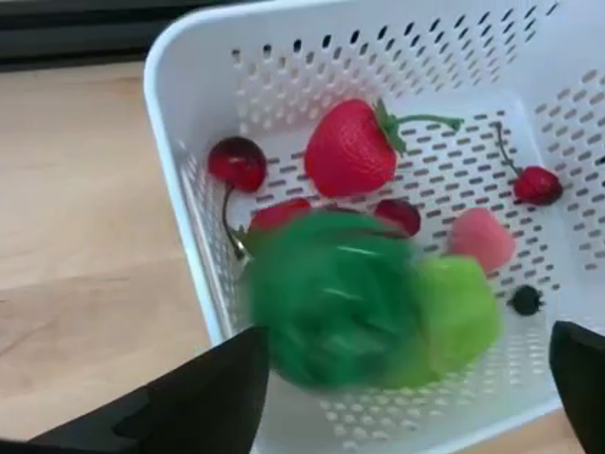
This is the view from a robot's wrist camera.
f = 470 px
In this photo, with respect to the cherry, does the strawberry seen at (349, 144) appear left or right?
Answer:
right
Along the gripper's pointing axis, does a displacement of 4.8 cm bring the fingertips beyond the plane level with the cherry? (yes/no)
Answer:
no
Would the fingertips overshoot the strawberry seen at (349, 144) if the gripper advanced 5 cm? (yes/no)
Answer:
no
